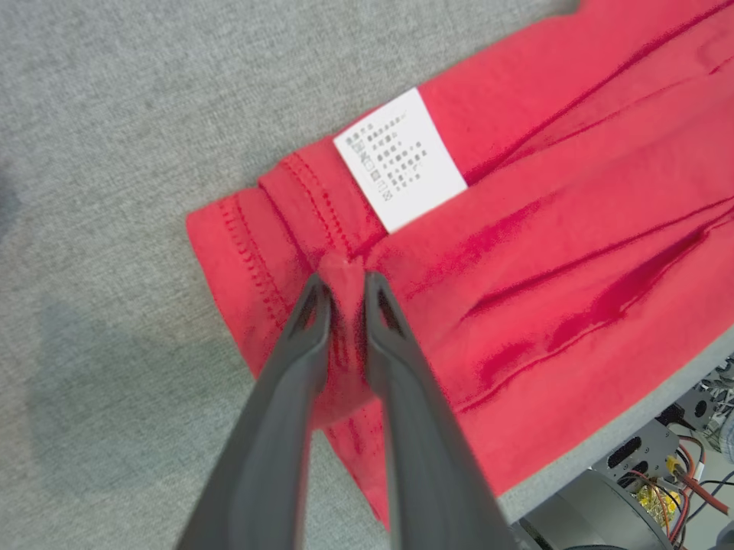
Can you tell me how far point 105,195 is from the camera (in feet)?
0.335

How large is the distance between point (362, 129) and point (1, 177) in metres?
0.106

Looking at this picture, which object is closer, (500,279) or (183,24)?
(183,24)

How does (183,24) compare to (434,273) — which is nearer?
(183,24)

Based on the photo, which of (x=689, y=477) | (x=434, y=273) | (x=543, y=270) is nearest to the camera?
(x=434, y=273)

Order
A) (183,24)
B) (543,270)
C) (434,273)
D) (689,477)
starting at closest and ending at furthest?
(183,24), (434,273), (543,270), (689,477)

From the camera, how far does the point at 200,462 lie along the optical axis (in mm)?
126

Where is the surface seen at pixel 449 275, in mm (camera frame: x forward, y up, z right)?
(138, 0, 30)

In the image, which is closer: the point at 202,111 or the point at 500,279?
the point at 202,111

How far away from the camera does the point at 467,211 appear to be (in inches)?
5.23

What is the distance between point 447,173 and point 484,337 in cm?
6.5

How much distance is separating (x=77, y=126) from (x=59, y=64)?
0.018m

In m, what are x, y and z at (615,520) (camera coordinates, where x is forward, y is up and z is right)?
(0.367, -0.233, 0.235)

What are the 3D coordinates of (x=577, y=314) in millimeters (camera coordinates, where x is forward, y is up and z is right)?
(165, -17, 89)

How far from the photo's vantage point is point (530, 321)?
0.513 ft

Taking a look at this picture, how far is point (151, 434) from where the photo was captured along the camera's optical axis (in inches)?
4.68

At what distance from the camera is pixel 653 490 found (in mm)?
566

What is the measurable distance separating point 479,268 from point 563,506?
376 mm

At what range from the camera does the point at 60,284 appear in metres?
0.102

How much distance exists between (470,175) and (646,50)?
0.094 m

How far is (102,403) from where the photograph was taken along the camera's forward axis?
0.112 meters

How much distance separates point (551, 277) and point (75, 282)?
0.555 feet

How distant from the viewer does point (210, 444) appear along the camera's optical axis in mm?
126
